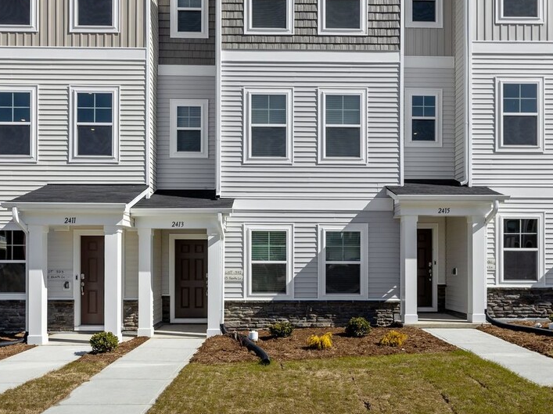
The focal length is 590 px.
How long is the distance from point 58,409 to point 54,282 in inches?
288

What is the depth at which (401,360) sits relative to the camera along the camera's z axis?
10099 mm

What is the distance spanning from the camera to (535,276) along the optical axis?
14671 mm

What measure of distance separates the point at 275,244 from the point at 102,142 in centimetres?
483

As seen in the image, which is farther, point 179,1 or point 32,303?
point 179,1

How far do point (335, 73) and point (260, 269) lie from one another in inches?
203

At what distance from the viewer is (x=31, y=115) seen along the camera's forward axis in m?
14.2

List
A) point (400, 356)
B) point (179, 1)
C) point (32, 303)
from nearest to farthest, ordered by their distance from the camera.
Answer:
point (400, 356), point (32, 303), point (179, 1)

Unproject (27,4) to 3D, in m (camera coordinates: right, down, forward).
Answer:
(-5.92, -4.82, 14.22)

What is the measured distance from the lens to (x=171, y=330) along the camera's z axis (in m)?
13.9

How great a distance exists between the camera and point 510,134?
48.8 ft

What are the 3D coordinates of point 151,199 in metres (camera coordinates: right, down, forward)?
(-2.92, -0.17, 13.81)

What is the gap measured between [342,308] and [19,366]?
732 cm

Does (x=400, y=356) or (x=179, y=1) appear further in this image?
(x=179, y=1)

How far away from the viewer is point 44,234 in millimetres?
12863

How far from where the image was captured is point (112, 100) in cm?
1420

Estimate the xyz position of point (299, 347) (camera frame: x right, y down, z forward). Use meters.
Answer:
(0.46, 2.77, 11.55)

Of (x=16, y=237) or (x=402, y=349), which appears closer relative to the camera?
(x=402, y=349)

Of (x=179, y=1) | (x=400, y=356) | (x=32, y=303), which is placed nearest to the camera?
(x=400, y=356)

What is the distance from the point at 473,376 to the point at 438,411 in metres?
1.95

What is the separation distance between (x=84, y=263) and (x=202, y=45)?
6.21 metres

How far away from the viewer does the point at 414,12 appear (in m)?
15.6

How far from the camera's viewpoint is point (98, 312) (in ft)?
47.2
